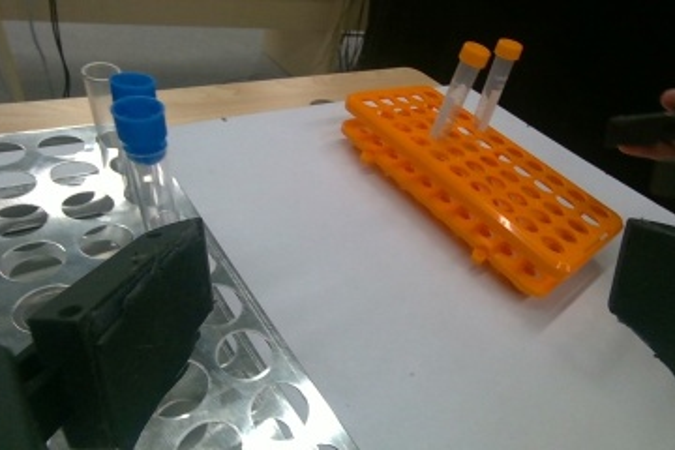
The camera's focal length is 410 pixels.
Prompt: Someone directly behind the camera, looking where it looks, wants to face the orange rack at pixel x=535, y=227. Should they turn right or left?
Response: right

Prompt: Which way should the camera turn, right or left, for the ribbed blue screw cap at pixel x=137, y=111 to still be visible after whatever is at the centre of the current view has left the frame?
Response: left

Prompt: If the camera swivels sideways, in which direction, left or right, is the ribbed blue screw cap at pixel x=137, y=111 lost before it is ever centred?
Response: right

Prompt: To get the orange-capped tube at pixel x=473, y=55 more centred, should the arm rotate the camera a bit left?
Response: no

